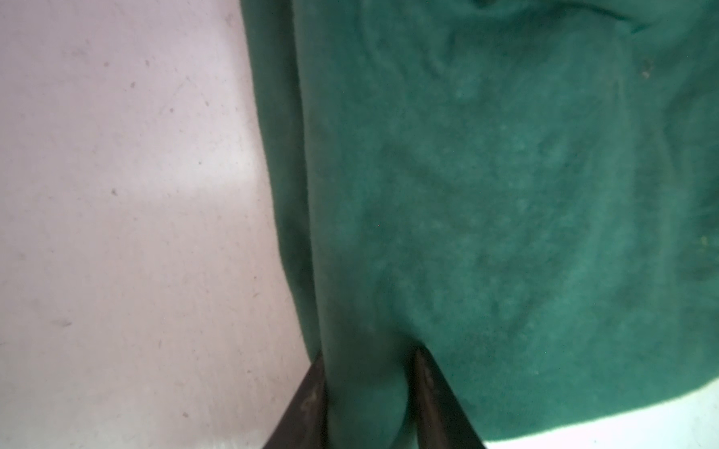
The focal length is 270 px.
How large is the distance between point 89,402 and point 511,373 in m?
0.139

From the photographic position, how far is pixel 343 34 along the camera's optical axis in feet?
0.265

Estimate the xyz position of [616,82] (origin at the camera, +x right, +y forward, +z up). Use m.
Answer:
(0.084, 0.084, 0.044)

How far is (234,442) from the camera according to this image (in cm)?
9.7

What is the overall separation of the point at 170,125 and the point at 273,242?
0.157 ft

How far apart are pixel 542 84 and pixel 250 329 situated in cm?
12.3

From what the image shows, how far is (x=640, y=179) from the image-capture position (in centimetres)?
8.9

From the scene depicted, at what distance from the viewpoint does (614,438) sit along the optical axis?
11.8cm

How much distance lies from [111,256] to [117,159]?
2.9cm

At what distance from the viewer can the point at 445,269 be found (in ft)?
0.305

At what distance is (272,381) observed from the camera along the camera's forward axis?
0.098m

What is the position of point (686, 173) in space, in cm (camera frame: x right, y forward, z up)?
(11.6, 9.1, 1.7)

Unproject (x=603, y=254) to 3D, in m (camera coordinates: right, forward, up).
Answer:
(0.084, 0.091, -0.010)

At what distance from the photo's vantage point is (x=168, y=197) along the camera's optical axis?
9.0cm

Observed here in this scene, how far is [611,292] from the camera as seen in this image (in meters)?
0.093

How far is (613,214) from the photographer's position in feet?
0.294

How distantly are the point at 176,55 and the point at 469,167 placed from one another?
0.331ft

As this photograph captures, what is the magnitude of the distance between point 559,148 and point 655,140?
0.120ft
